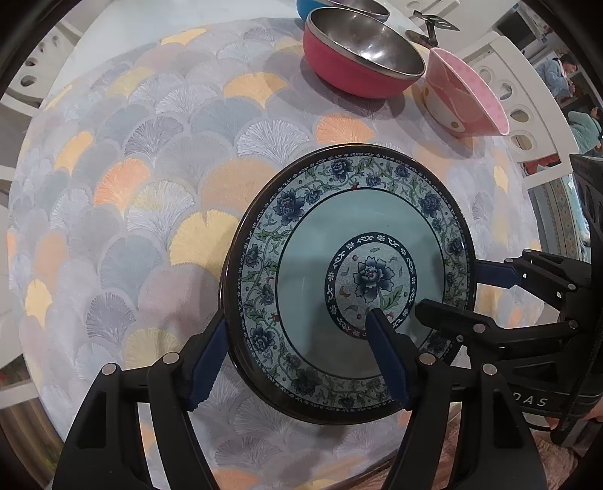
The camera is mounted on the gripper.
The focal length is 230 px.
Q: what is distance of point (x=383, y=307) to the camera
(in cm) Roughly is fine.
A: 13 cm.
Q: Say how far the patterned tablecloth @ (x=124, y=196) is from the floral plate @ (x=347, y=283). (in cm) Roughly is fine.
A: 17 cm.
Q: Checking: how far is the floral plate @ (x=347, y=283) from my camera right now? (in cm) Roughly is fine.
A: 13 cm.
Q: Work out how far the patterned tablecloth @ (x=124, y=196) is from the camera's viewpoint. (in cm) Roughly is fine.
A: 13 cm.
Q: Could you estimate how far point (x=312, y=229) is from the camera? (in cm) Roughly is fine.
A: 13 cm.
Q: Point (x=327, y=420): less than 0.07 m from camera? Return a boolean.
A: False
